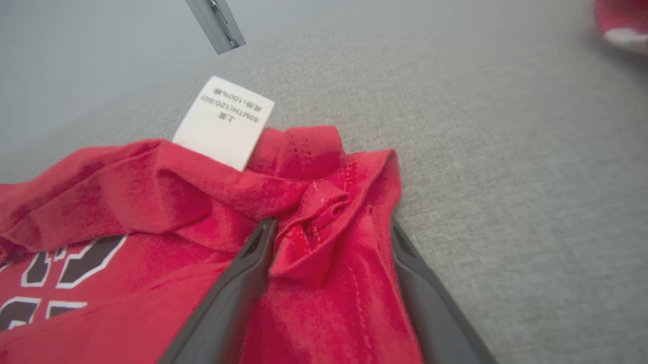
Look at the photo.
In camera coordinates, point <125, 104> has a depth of 0.28 m.
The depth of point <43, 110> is 0.74 m.
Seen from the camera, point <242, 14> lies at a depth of 0.55 m.
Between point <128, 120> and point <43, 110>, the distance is 0.86 m.
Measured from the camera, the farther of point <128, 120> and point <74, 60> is point <74, 60>.
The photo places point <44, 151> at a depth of 0.29 m.
